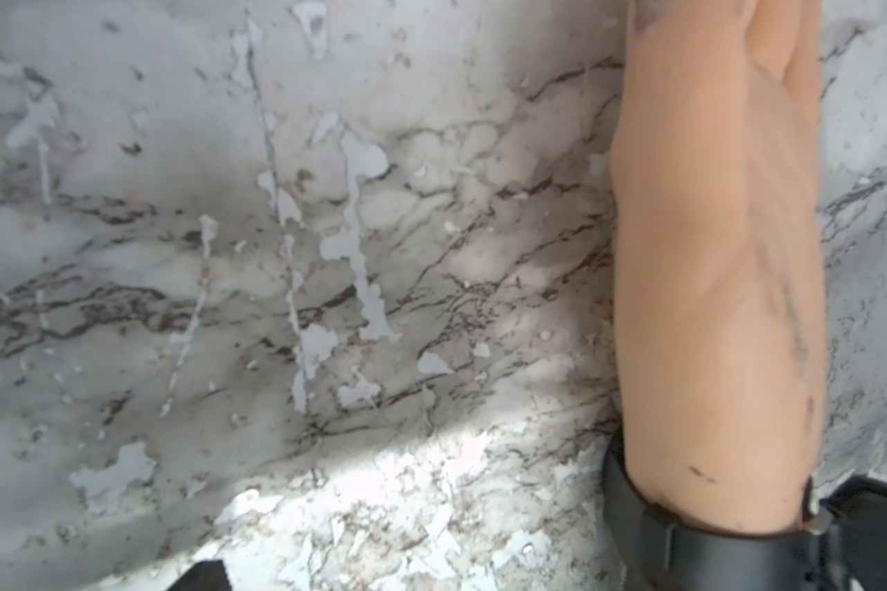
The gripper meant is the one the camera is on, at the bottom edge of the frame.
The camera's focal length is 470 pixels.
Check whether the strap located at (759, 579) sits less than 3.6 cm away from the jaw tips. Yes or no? No.
